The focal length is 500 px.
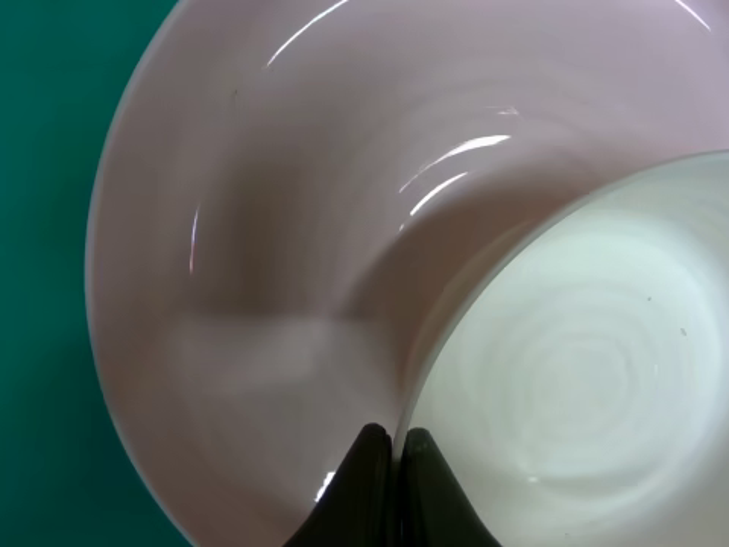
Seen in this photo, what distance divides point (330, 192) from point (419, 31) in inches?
1.63

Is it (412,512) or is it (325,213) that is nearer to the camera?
(412,512)

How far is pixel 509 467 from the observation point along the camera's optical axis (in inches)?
5.12

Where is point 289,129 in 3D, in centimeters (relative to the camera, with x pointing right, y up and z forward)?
(-1.7, 3.2, 11.2)

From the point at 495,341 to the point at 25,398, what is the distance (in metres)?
0.118

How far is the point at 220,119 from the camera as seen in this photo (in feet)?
0.351

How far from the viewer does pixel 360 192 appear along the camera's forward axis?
117 mm

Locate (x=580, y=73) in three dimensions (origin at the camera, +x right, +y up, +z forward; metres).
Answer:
(0.052, 0.048, 0.115)

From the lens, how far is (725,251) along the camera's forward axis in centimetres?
11.3

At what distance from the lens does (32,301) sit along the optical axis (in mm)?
122

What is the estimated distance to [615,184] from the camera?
0.378ft

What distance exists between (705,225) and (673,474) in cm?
6.9

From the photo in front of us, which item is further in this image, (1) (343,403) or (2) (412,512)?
(1) (343,403)

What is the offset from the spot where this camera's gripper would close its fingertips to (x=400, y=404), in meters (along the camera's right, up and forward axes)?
(0.004, 0.000, 0.031)

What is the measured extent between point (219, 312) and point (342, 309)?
0.029 m

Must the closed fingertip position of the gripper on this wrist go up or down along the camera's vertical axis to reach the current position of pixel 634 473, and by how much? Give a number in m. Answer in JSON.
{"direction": "down", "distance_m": 0.022}

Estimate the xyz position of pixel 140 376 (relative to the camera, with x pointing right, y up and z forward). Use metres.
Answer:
(-0.050, -0.023, 0.115)

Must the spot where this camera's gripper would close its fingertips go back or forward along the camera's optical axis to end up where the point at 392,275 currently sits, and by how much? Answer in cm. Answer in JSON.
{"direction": "forward", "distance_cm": 2.7}

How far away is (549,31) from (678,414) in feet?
0.345

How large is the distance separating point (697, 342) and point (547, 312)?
42 mm

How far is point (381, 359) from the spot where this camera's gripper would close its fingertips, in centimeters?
3.2

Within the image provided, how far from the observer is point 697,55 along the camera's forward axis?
112 mm

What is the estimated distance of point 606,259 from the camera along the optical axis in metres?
0.120

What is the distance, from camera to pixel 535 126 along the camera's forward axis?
11.7cm
